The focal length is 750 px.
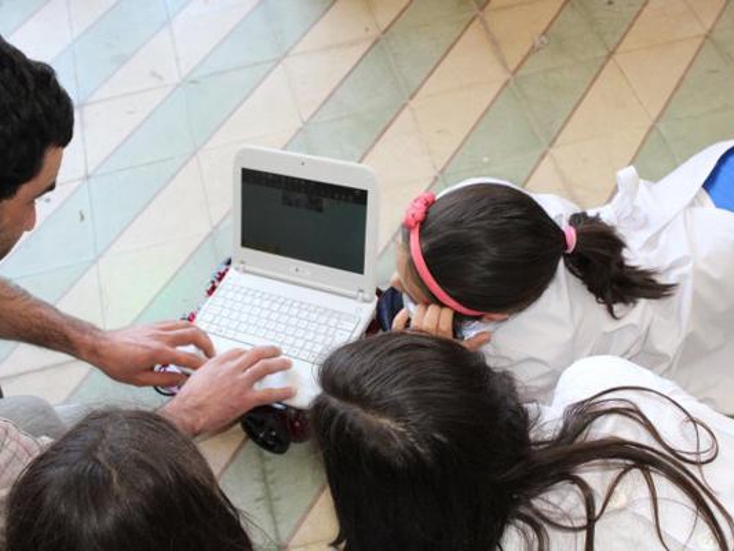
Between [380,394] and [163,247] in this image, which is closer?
[380,394]

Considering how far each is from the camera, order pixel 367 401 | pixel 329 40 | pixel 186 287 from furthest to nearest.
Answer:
pixel 329 40 > pixel 186 287 > pixel 367 401

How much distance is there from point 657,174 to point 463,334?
0.77m

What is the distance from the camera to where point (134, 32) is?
2.14 metres

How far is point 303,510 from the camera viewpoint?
1347 mm

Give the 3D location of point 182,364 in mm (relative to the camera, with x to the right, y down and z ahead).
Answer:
(-311, 150, 1259)

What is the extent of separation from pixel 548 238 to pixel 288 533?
0.68m

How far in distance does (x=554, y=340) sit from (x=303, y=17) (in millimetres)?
1358

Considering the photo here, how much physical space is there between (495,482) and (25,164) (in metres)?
0.71

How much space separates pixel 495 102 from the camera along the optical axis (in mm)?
1881

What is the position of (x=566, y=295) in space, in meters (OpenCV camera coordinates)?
(0.32, 0.03, 1.19)

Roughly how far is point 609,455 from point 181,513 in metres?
0.45

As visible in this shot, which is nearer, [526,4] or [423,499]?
[423,499]

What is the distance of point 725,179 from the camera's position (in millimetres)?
1294

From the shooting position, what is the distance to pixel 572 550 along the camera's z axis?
769mm

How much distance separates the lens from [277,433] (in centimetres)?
136

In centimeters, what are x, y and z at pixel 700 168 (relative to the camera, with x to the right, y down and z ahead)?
(59, -19, 131)

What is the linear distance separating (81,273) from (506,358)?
101cm

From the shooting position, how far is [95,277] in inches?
66.4

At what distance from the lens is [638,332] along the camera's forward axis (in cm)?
121

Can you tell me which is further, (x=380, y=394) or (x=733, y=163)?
(x=733, y=163)

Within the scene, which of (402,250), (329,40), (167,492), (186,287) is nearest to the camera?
(167,492)

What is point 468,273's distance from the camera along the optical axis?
43.7 inches
